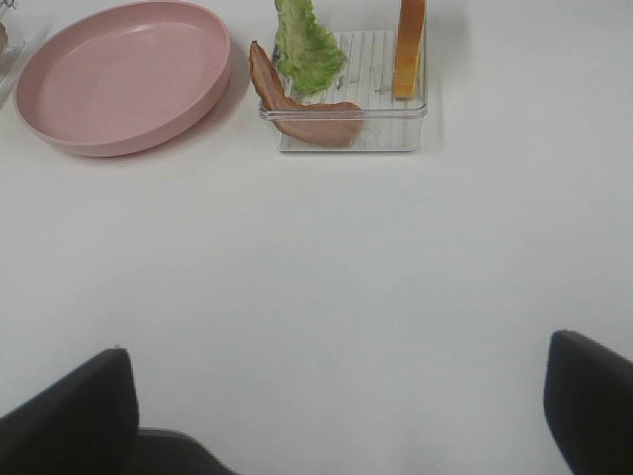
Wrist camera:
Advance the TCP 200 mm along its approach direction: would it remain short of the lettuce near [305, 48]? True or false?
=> True.
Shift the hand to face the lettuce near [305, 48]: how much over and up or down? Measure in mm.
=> 15 left / 59 up
